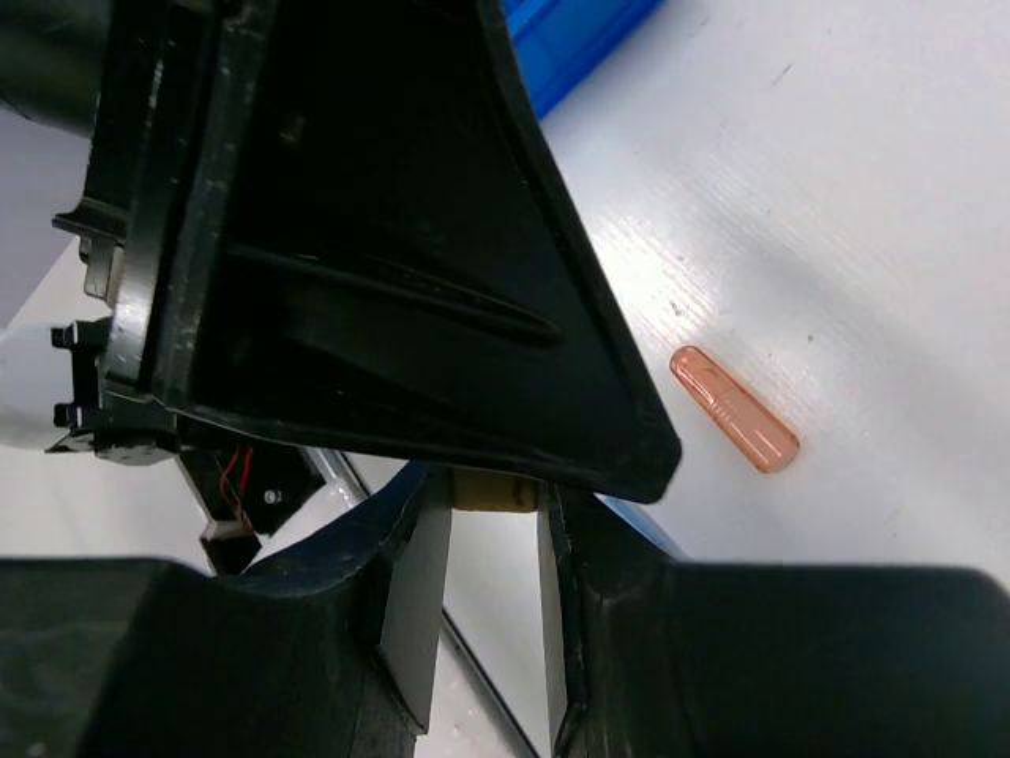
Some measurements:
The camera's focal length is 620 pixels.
grip width for the orange stick - 26 millimeters
depth at the orange stick - 340 millimeters
nearest to cam (the small tan block|the blue tray) - The small tan block
the orange stick span - 87 millimeters
